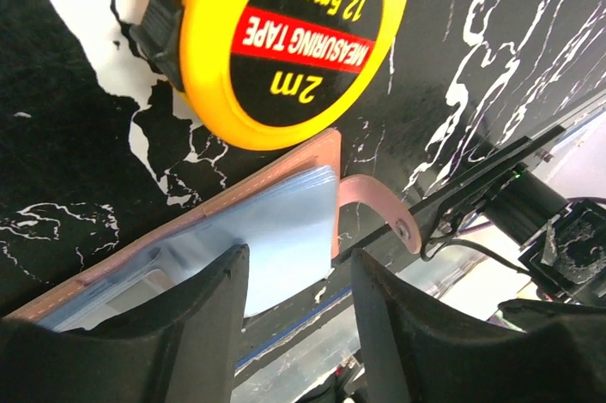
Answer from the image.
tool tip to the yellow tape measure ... 88 mm.
